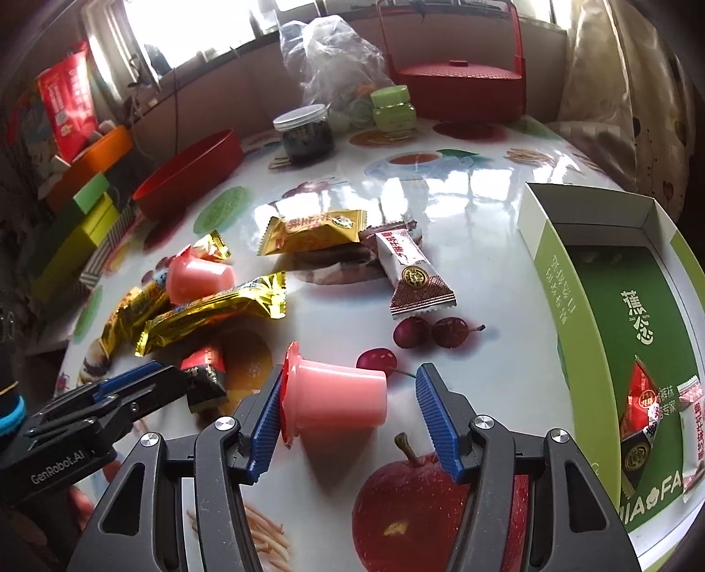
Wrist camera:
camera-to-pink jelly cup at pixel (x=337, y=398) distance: 4 inches
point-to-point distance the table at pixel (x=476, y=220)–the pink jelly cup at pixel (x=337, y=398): 6 inches
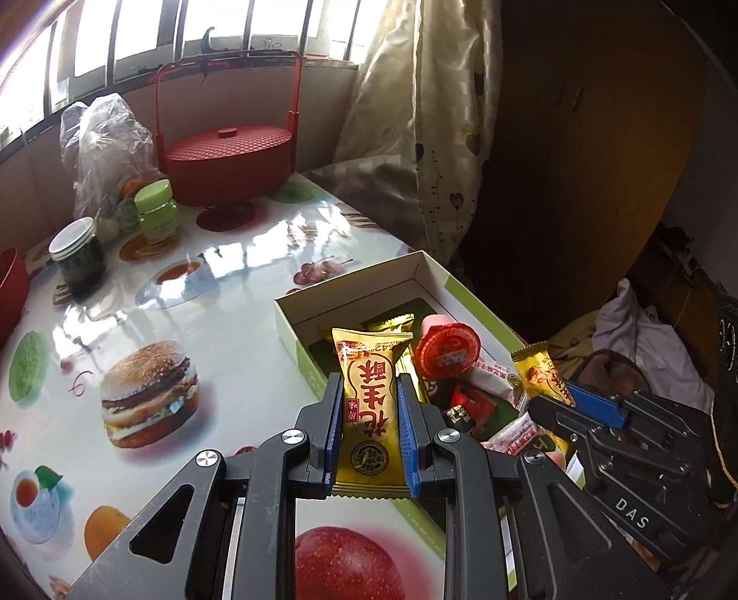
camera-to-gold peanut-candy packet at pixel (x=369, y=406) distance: 4 inches
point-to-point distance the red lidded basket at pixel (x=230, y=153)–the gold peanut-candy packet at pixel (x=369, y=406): 14 inches
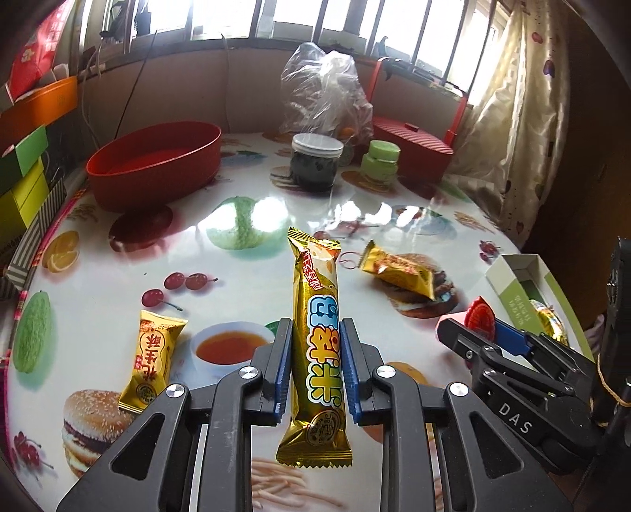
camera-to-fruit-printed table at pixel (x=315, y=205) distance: 11 inches
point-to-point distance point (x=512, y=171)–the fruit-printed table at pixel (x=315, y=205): 26 inches
